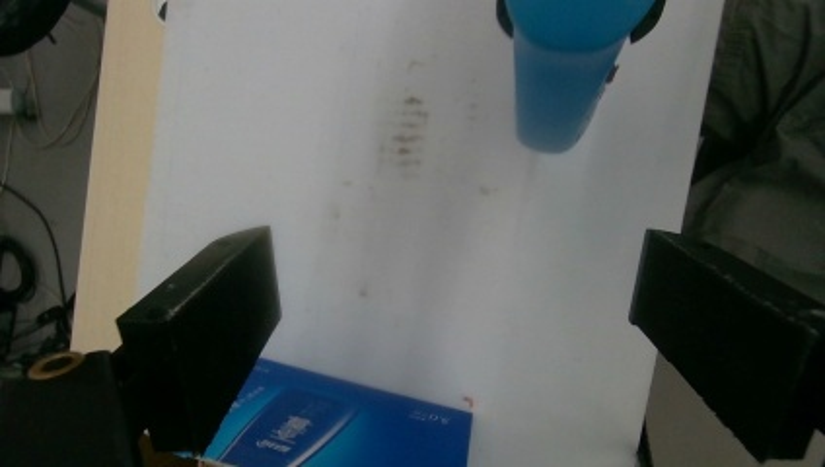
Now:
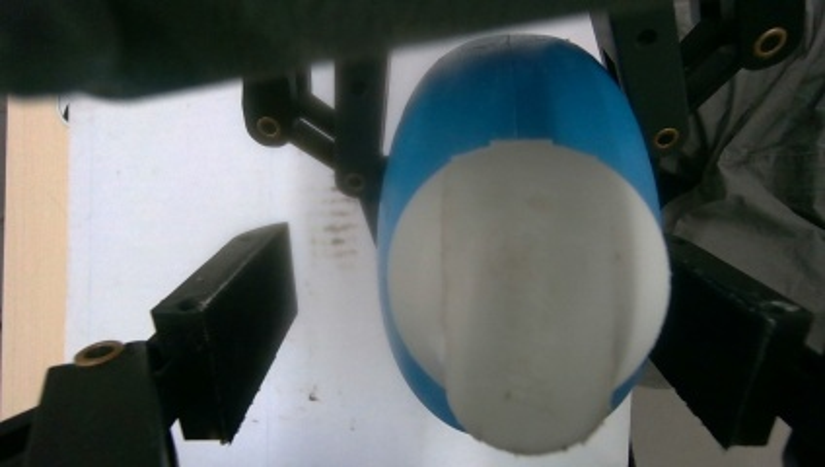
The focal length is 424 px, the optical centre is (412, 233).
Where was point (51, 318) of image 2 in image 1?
[131, 199]
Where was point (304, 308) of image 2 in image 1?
[365, 210]
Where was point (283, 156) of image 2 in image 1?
[362, 67]
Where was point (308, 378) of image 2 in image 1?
[361, 274]
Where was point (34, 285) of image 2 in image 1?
[118, 168]
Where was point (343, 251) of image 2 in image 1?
[408, 161]
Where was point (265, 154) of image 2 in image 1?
[345, 64]
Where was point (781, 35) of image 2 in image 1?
moved
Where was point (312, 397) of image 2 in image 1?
[362, 293]
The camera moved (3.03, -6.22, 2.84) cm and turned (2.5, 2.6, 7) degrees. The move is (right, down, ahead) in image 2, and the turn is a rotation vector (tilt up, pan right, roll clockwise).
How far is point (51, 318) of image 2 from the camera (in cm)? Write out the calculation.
Same point in image 1: (131, 199)
Lens distortion: small
Corrected for the turn = (131, 199) rotated by (-2.5, -2.6, -7) degrees = (102, 253)
Shift in y = 253 − 318 = -65 px
Pixels from centre = 253 − 233 = 20 px
Depth = (focal length × move down − pixels from centre × move ahead) / shift = (424 × (-6.22) − 20 × 2.84) / (-65) = (-2637.28 − 56.8) / (-65) = -2694.08 / (-65) = 41.4 cm
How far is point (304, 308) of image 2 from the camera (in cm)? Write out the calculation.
Same point in image 1: (365, 210)
Lens distortion: small
Corrected for the turn = (365, 210) rotated by (-2.5, -2.6, -7) degrees = (344, 235)
Shift in y = 235 − 308 = -73 px
Pixels from centre = 235 − 233 = 2 px
Depth = (focal length × move down − pixels from centre × move ahead) / shift = (424 × (-6.22) − 2 × 2.84) / (-73) = (-2637.28 − 5.68) / (-73) = -2642.96 / (-73) = 36.2 cm
